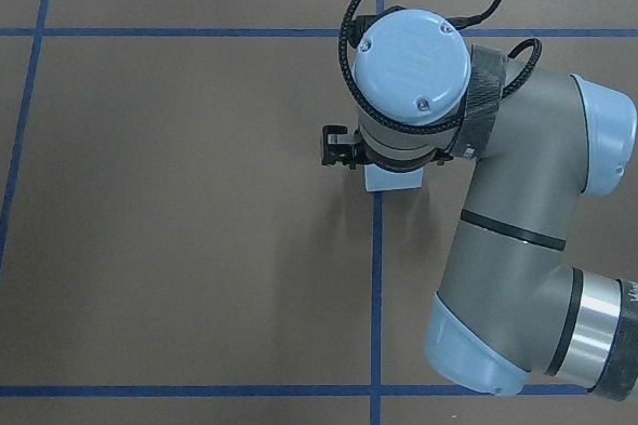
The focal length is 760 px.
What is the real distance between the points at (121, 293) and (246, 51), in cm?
30.2
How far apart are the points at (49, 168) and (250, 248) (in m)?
0.242
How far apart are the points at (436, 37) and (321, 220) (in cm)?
39.5
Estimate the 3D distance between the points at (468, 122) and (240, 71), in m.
0.464
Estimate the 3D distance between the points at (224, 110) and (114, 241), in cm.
18.4
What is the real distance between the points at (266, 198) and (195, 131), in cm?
11.6
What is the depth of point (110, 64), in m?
0.888
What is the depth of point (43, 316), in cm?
78.1
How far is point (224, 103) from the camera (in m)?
0.866
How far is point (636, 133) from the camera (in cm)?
49.0
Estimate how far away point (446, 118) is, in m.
0.489
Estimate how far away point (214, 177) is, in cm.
83.3
